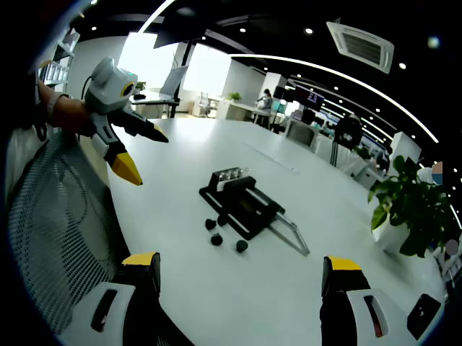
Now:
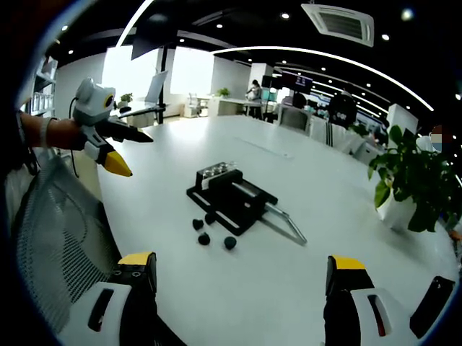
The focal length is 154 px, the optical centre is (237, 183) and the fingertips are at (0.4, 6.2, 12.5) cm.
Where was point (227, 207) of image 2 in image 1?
[238, 211]
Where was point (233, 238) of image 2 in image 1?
[244, 242]
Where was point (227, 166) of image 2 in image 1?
[242, 171]
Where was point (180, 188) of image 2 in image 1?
[194, 187]
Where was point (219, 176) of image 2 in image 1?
[234, 181]
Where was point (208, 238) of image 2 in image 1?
[221, 240]
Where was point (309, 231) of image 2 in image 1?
[312, 241]
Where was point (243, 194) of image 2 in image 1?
[256, 201]
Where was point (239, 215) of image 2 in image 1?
[249, 221]
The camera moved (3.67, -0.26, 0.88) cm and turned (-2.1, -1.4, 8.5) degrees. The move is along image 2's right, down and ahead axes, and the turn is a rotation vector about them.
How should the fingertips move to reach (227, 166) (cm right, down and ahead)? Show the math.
Match in image 1: (242, 171)
Lens distortion: small
Without the rotation = (242, 171) rotated by (2.1, 1.4, -8.5) degrees = (244, 164)
Disparity in x = 244 - 227 = 17 px
Pixels from centre = 244 - 237 = 7 px
Depth = (focal length * move right - pixels from centre * move ahead) / disparity = (154 * 3.67 - 7 * 0.88) / 17 = (565.18 - 6.16) / 17 = 559.02 / 17 = 32.9 cm
Right of the camera ≈ -2.3 cm
Down from the camera ≈ -3.7 cm
From the fingertips = (right, down, depth) - fingertips = (-2.3, -3.7, 32.9) - (0.4, 6.2, 12.5) = (-2.7, -9.9, 20.4) cm
Between the fingers? no
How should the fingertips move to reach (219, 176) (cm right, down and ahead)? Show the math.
Match in image 1: (234, 181)
Lens distortion: small
Without the rotation = (234, 181) rotated by (2.1, 1.4, -8.5) degrees = (237, 176)
Disparity in x = 237 - 219 = 18 px
Pixels from centre = 237 - 237 = 0 px
Depth = (focal length * move right - pixels from centre * move ahead) / disparity = (154 * 3.67 - 0 * 0.88) / 18 = (565.18 - 0) / 18 = 565.18 / 18 = 31.4 cm
Right of the camera ≈ -3.9 cm
Down from the camera ≈ -1.3 cm
From the fingertips = (right, down, depth) - fingertips = (-3.9, -1.3, 31.4) - (0.4, 6.2, 12.5) = (-4.3, -7.5, 18.9) cm
Between the fingers? no
